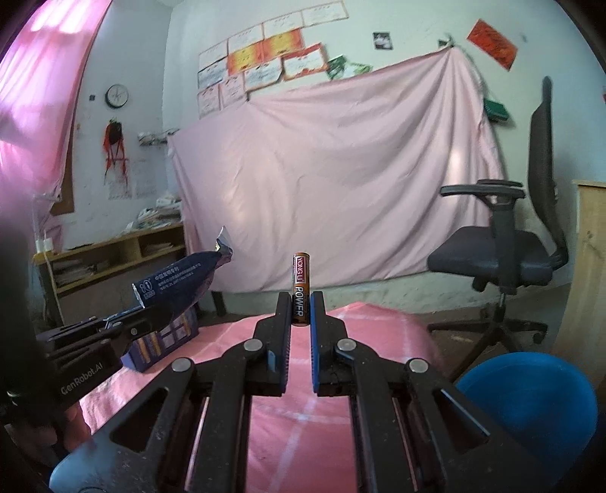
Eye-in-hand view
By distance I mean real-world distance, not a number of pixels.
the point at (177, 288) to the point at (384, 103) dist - 46.9 inches
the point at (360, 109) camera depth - 39.5 inches
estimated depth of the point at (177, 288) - 6.6 inches
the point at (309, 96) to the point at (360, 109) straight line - 11.2 inches
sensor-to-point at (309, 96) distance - 42.3 inches
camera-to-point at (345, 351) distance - 2.9 inches
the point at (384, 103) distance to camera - 37.5 inches
